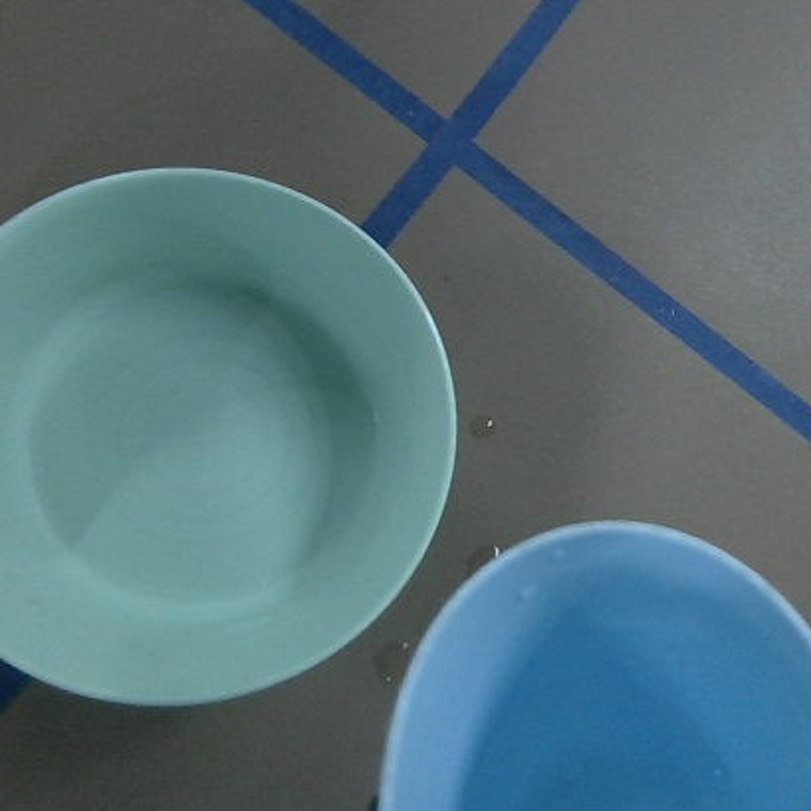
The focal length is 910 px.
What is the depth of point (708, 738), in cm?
16.8
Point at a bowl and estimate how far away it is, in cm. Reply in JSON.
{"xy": [179, 409], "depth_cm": 24.1}
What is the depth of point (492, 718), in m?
0.16
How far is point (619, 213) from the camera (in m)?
0.29
